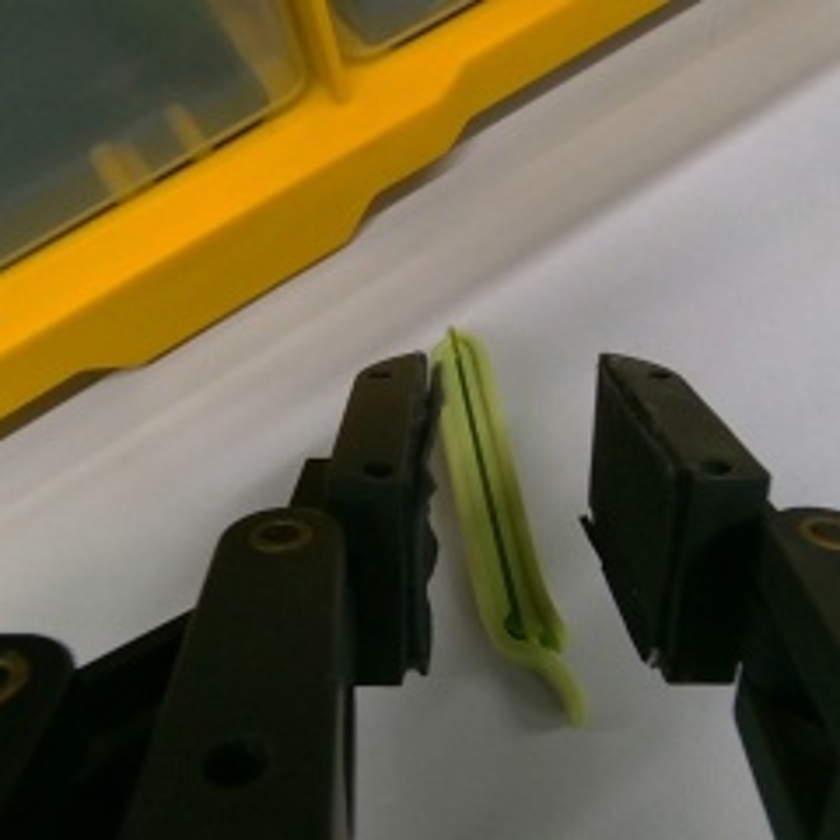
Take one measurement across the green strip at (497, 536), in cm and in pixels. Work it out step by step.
Actual span ≈ 6.0 cm
Opposite edges: (441, 340), (536, 673)
Span in the image = √((536 - 441)² + (673 - 340)²) = 346 px
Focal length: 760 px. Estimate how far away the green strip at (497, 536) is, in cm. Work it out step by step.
Distance from the camera = focal length × actual span / span in the image = 760 × 6.0 / 346 = 13.2 cm
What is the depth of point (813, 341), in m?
0.14
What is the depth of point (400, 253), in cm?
15.0
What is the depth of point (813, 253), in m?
0.14
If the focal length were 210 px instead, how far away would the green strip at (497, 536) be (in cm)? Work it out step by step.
Distance from the camera = focal length × actual span / span in the image = 210 × 6.0 / 346 = 3.6 cm
